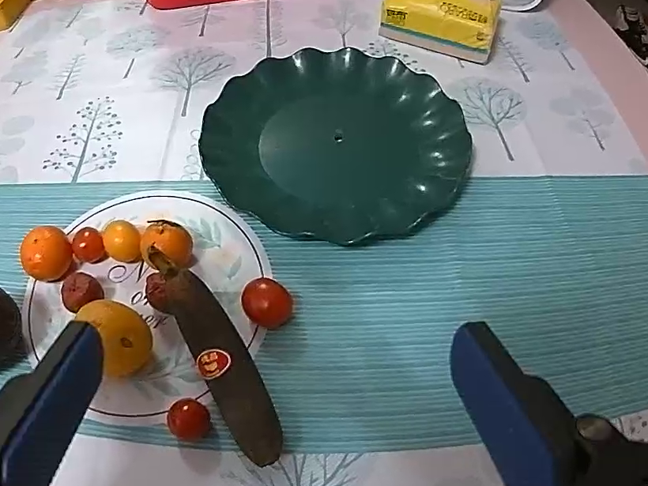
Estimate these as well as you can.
1. If someone assumed the large orange located at [44, 249] was exactly as large as the dark green scalloped plate located at [347, 145], would they underestimate or overestimate the size of the large orange located at [44, 249]?
[A] underestimate
[B] overestimate
B
2. Suppose the length of the dark green scalloped plate located at [347, 145] minus the length of the large orange located at [44, 249] came out above zero. Must something have gone wrong?
[A] no
[B] yes
A
